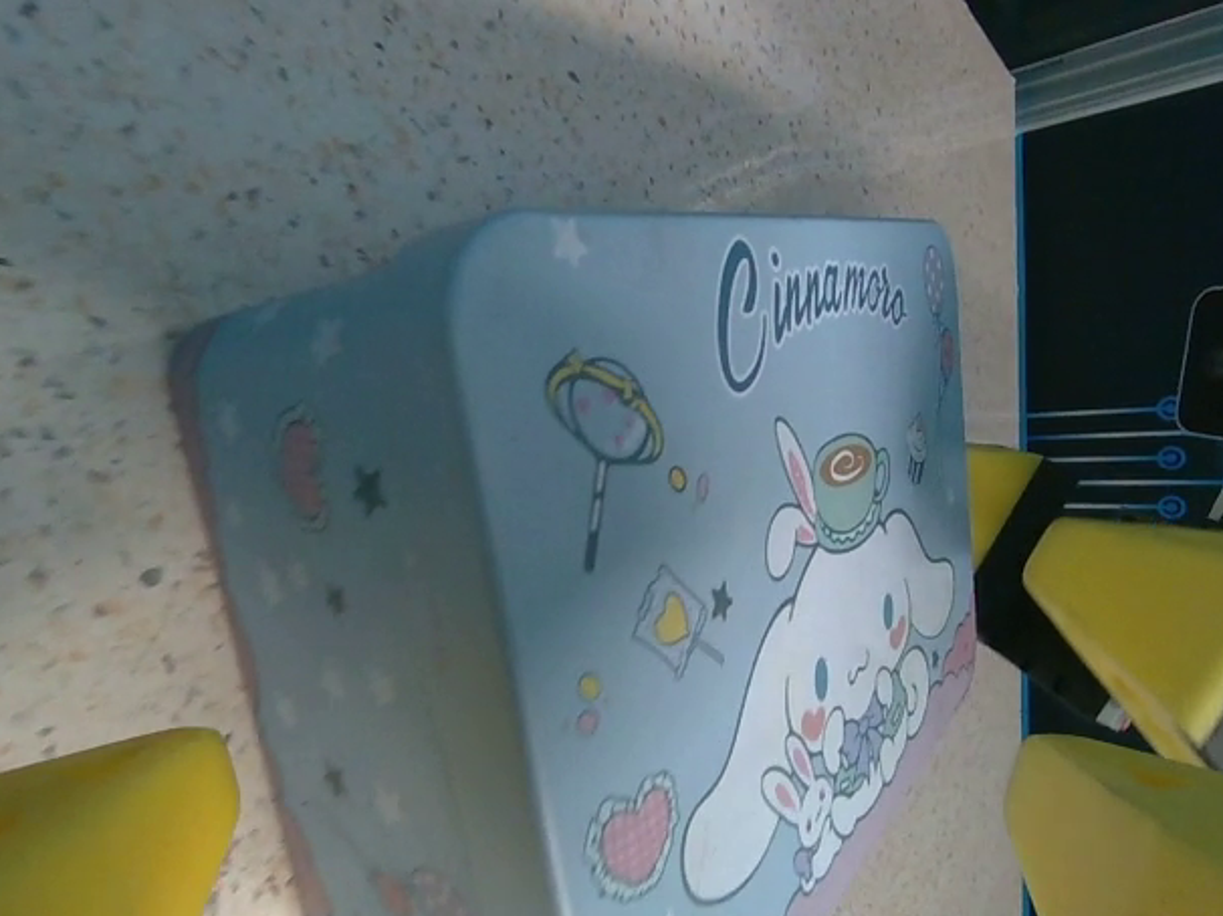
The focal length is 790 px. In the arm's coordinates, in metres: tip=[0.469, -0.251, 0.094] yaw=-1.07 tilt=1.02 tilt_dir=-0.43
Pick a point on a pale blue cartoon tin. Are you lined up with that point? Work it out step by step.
Pale blue cartoon tin: pixel (588, 499)
Spot straight below the gripper: (594, 766)
Error right in the picture ≈ -0.003 m
Error up in the picture ≈ 0.032 m
Picture right, in the arm's axes = (cos(yaw), sin(yaw)) = (cos(-1.07), sin(-1.07)) = (0.480, -0.877)
Picture up, in the arm's axes = (-sin(yaw), cos(yaw)) = (0.877, 0.480)
Move = error right × picture right + error up × picture up = -0.003 × (0.480, -0.877) + 0.032 × (0.877, 0.480) = (0.027, 0.018) m
Target = tip + move = (0.469, -0.251) + (0.027, 0.018) = (0.496, -0.233) m
Distance to move = √(0.027² + 0.018²) = 0.032 m
Lined up (within 0.02 m)? 0.032 ≥ 0.02, so no
